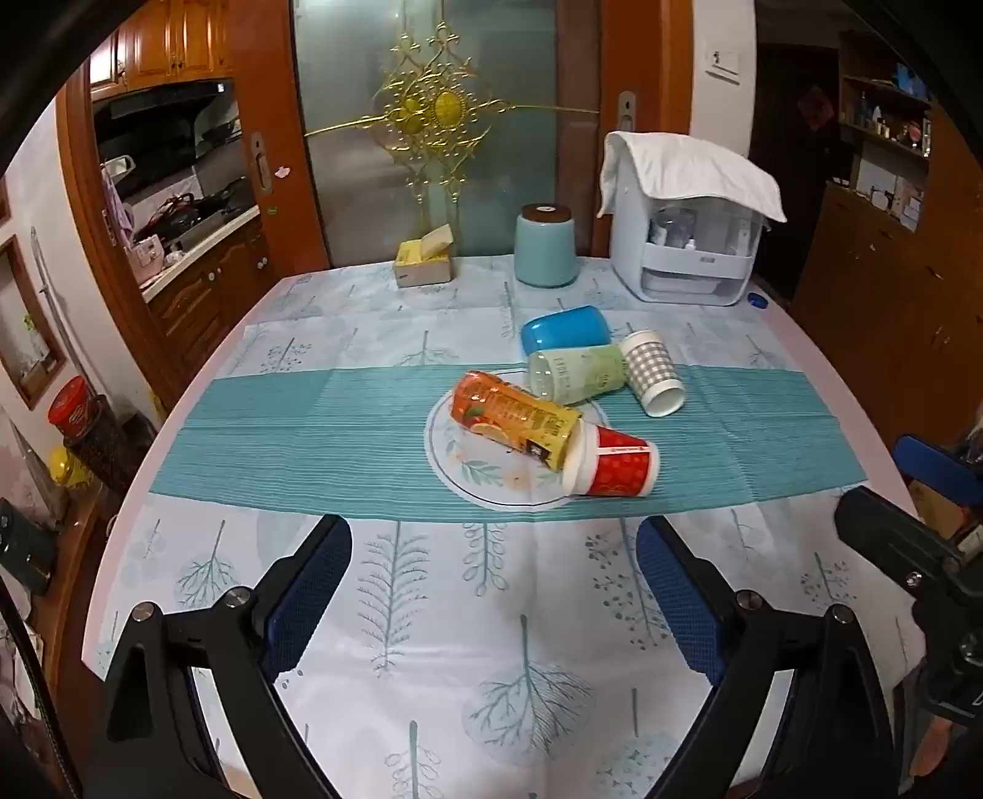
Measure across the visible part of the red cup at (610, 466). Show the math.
Actual size ≈ 5.9 cm
Endpoints: (601, 495), (621, 433)
Size in pixels = √((621 - 601)² + (495 - 433)²) = 65 px
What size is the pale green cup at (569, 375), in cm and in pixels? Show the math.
Actual size ≈ 11.4 cm
Endpoints: (528, 379), (625, 372)
Size in pixels = √((625 - 528)² + (379 - 372)²) = 97 px
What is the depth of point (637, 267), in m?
0.56
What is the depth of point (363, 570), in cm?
30.5
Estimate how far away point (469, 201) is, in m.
0.71
